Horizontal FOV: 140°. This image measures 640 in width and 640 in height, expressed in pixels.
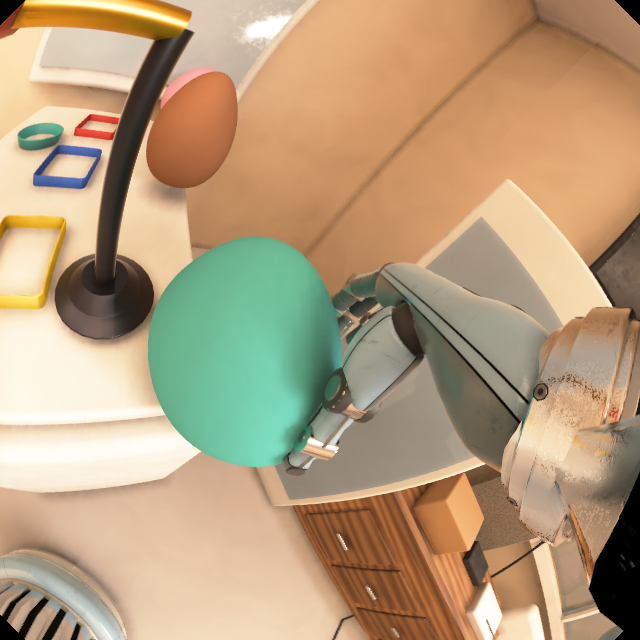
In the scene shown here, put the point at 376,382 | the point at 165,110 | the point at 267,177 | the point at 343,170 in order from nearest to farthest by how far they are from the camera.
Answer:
1. the point at 376,382
2. the point at 165,110
3. the point at 267,177
4. the point at 343,170

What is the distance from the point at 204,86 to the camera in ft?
0.758

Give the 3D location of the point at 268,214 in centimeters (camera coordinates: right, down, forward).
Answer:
(-29.0, -59.4, 137.5)

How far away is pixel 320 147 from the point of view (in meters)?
1.116

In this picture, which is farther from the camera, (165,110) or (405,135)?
(405,135)

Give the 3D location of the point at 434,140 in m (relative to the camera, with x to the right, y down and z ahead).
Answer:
(0.622, -0.975, 1.097)

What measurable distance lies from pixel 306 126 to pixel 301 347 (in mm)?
1249

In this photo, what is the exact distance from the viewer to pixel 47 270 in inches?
6.76

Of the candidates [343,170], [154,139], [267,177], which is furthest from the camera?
[343,170]

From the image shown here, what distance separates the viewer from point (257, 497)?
861mm

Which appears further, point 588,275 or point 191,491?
point 191,491

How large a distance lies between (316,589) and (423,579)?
0.518 metres

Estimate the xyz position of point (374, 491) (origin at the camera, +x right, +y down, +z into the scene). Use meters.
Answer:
(0.134, 0.422, 0.541)

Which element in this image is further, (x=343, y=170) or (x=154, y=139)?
(x=343, y=170)

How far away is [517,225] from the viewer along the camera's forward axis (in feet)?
1.120

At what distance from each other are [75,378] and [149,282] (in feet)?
0.476

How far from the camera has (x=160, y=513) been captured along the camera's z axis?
0.607 m

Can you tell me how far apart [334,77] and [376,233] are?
867mm

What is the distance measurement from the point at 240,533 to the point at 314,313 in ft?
3.396

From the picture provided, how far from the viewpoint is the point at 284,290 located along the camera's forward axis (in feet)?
0.453

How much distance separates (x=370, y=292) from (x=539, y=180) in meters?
1.243

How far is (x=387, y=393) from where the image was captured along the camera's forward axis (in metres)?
0.114

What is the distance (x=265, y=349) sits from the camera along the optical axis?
0.410 feet
